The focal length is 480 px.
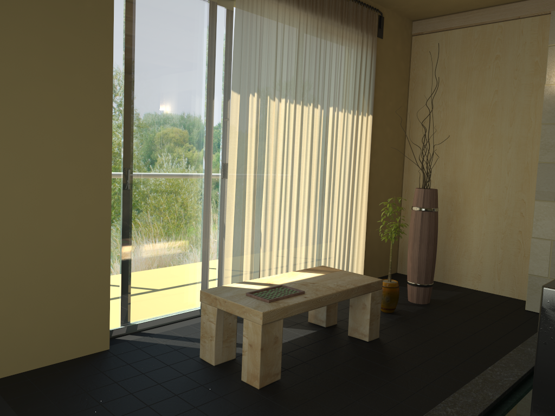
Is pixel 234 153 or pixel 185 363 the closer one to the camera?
pixel 185 363

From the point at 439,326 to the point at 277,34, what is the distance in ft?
8.04

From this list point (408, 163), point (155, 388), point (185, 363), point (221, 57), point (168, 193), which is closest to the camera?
point (155, 388)

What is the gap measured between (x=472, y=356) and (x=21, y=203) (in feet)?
8.97

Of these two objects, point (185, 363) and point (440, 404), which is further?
point (185, 363)

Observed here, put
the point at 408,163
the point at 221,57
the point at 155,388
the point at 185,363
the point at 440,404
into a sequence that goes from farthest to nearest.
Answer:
the point at 408,163, the point at 221,57, the point at 185,363, the point at 155,388, the point at 440,404

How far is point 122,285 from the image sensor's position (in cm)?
307

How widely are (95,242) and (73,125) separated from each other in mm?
659

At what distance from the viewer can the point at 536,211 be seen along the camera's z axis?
12.9ft

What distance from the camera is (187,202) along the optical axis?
11.1 feet

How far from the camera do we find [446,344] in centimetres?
316

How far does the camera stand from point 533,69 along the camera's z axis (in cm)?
420

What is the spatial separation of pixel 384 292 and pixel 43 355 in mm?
2392

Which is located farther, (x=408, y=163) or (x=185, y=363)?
(x=408, y=163)

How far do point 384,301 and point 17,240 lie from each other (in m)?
2.59

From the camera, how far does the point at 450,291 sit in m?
4.51

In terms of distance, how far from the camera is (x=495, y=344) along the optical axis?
10.5ft

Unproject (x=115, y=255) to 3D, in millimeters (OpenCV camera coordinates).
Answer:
(-1015, 347, 3014)

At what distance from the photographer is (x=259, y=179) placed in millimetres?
3566

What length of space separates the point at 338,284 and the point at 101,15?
208cm

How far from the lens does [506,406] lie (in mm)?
2340

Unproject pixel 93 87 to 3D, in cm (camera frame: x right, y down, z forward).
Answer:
(-101, -62, 265)

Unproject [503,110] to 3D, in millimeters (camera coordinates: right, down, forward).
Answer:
(2061, -822, 4389)
